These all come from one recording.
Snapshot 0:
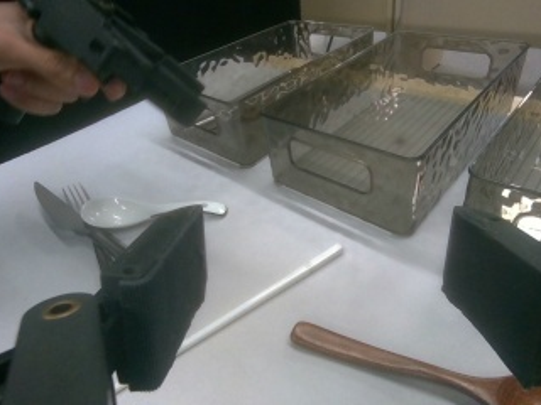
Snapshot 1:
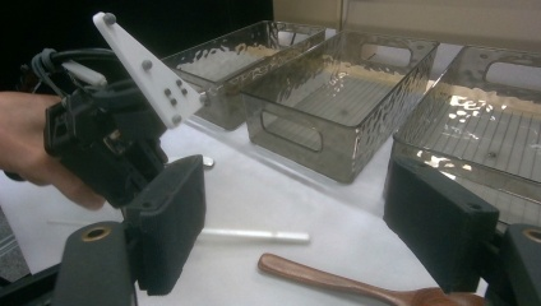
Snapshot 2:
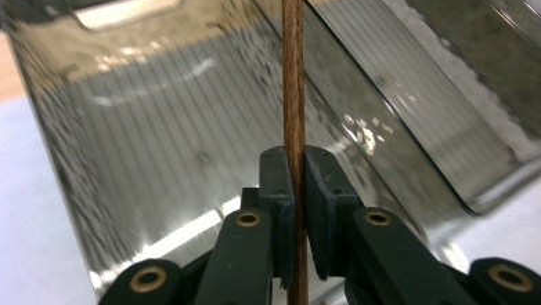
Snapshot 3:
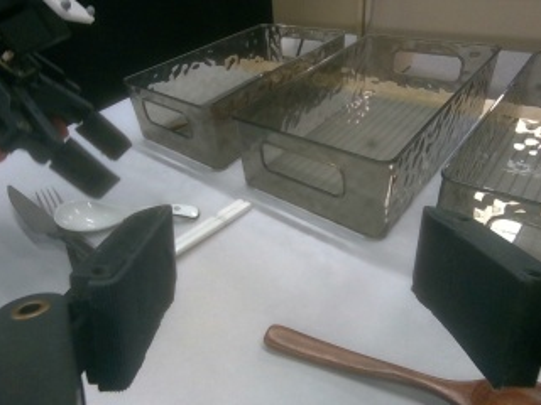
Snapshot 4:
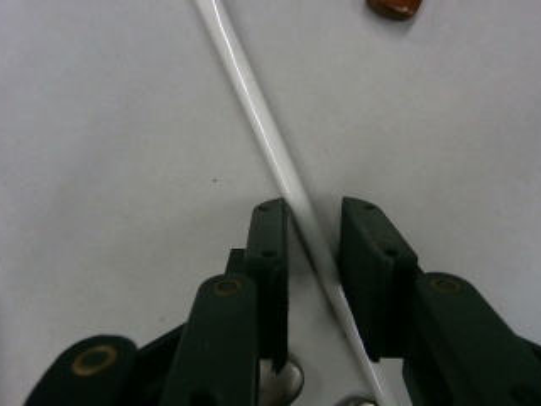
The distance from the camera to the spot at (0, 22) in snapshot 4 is 106 millimetres.
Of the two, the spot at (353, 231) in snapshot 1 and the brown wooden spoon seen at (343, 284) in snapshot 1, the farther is the spot at (353, 231) in snapshot 1.
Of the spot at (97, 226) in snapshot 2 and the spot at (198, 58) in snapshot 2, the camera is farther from the spot at (198, 58) in snapshot 2.
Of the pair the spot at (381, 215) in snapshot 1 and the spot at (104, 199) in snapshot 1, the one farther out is the spot at (381, 215) in snapshot 1.
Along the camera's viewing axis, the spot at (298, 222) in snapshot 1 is 270 millimetres out.
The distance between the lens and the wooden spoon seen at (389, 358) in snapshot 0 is 208 millimetres.
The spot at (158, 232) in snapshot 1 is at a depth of 64 millimetres.
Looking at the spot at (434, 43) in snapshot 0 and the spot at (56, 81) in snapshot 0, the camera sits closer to the spot at (56, 81) in snapshot 0.
